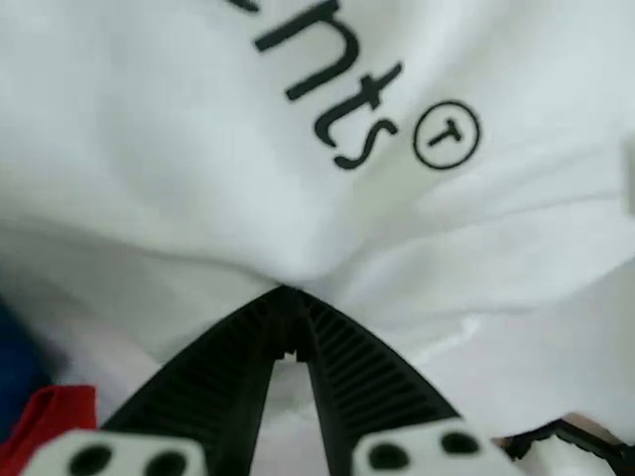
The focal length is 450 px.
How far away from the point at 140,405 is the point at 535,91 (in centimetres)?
13.8

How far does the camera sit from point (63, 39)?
0.365ft

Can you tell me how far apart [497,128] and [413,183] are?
0.030 m

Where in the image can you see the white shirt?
(149, 149)

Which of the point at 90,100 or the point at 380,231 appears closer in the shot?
the point at 90,100

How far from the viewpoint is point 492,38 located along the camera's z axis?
122 mm

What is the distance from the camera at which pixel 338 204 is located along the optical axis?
14.5 cm

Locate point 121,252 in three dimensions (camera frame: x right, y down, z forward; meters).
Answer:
(-0.062, 0.005, 0.142)

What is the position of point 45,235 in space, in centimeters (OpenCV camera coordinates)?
(-6.6, 0.0, 10.9)

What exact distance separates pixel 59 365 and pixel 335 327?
8.1 centimetres

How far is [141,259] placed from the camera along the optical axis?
14.5 cm

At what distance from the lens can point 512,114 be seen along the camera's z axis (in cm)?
13.4

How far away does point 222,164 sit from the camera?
13.1 cm

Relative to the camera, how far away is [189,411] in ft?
0.367

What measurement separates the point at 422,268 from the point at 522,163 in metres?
0.048

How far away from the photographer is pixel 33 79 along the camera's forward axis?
0.115 meters

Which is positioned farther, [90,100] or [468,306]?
[468,306]

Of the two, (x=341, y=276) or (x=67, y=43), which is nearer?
(x=67, y=43)
